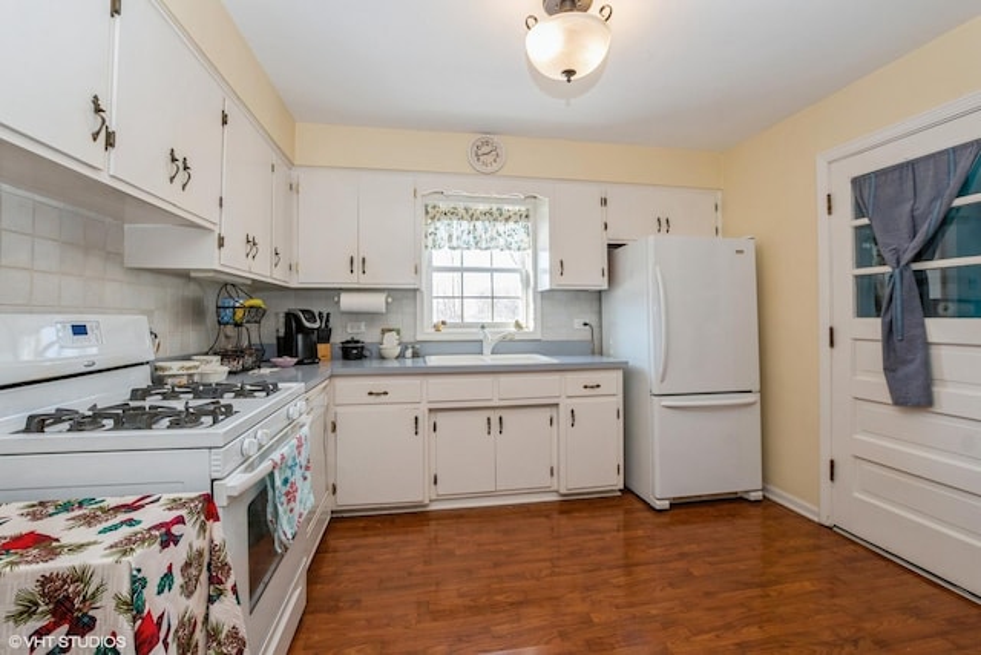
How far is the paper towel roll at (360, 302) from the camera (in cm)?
288.9
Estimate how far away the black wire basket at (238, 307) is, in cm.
218.9
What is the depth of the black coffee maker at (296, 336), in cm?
266.2
